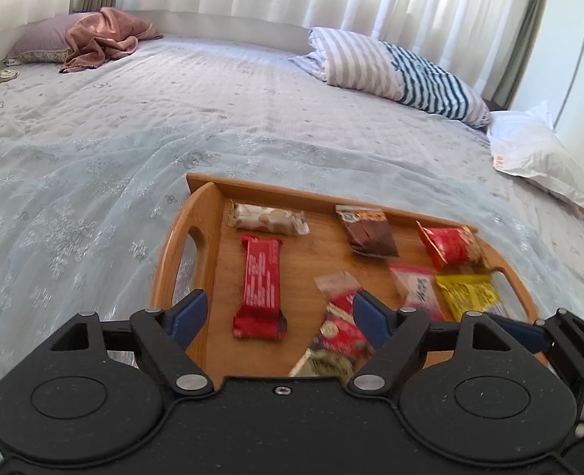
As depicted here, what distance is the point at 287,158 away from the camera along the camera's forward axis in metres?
0.407

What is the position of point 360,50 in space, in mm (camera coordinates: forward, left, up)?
(955, -261, 693)

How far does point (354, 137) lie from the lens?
56.9 centimetres

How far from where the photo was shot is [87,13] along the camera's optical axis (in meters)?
0.736

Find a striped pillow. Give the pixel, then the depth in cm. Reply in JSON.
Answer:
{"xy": [398, 71], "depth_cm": 99.4}

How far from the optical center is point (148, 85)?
541 millimetres

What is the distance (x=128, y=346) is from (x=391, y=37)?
65.96 inches

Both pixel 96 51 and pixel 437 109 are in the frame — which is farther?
pixel 437 109

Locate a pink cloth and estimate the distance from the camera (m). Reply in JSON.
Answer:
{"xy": [97, 38], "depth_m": 0.613}

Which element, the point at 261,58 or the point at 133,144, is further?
the point at 261,58

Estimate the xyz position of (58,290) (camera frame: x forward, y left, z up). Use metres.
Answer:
(0.169, 0.167, -0.041)

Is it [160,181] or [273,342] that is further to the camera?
[160,181]

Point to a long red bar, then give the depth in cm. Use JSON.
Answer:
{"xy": [260, 285], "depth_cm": 21.4}

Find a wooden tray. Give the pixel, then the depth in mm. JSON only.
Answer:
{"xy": [203, 225], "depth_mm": 241}

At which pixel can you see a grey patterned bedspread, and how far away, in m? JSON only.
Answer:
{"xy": [81, 177], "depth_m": 0.250}

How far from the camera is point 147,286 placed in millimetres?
202

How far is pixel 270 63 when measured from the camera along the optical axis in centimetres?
97.8

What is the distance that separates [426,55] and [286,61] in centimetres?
83.0

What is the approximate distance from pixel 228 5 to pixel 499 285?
4.952 feet

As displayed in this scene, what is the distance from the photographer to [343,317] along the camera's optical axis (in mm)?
218

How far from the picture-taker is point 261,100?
603 mm

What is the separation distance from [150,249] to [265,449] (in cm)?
21.7

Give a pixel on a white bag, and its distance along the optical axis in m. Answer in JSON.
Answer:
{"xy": [539, 155], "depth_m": 0.717}
